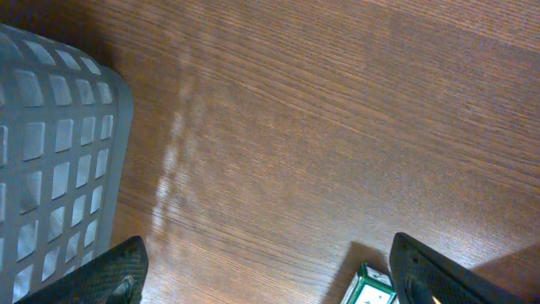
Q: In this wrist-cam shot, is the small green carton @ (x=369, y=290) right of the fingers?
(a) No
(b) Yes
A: b
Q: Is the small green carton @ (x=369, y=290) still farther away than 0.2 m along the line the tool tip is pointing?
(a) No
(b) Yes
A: a
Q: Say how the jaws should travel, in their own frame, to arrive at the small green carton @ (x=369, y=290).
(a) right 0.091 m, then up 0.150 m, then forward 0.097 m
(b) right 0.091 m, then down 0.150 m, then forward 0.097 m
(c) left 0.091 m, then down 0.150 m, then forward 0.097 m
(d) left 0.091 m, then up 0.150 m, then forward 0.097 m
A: b
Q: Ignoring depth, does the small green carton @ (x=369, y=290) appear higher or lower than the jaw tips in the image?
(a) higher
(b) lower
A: b
